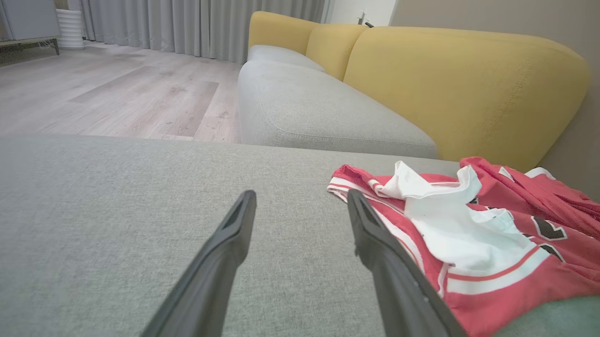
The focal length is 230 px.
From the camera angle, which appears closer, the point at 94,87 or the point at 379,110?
the point at 379,110

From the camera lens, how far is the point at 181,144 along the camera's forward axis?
33.6 centimetres

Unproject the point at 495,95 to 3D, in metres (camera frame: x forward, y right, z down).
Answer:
(0.602, 0.531, -0.229)

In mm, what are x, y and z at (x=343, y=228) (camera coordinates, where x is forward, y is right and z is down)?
(221, 42, 48)

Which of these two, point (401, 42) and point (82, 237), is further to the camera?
point (401, 42)

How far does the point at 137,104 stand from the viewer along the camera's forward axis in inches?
52.27

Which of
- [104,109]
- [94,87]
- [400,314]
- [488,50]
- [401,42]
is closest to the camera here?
[400,314]

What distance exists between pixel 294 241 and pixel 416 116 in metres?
0.863

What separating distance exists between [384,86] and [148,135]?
1.136 m

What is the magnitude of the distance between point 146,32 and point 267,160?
3619 mm

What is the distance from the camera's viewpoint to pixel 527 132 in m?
0.616

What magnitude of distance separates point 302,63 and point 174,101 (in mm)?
933

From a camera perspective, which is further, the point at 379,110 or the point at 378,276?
the point at 379,110

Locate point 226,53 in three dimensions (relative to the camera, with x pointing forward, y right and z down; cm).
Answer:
(313.0, -102.3, -174.3)

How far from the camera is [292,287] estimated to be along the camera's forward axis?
163 mm

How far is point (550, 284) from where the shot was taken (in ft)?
0.605

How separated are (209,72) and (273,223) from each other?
2.591m

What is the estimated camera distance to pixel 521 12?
0.801 m

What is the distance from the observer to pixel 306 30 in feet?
7.786

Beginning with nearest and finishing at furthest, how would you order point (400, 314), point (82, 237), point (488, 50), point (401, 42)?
point (400, 314) → point (82, 237) → point (488, 50) → point (401, 42)

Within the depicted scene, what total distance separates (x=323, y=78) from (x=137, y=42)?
3.049m

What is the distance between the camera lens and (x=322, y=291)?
0.165 meters

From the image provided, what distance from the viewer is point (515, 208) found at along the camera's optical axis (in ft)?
0.944
